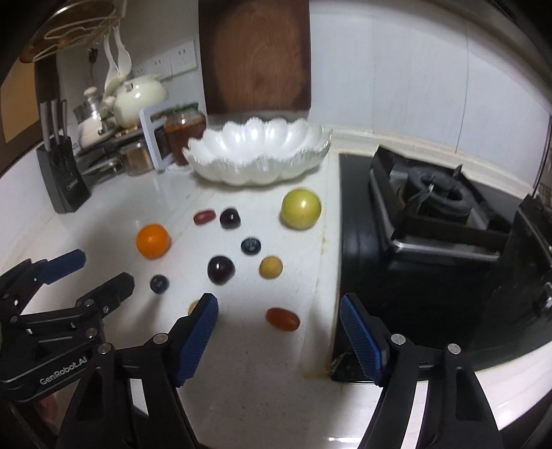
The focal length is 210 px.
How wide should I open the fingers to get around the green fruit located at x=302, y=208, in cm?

~4.6 centimetres

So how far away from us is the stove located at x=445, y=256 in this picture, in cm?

~20.1 centimetres

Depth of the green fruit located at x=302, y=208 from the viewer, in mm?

~237 millimetres

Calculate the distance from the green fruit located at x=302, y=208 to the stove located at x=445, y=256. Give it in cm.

~19.0 centimetres

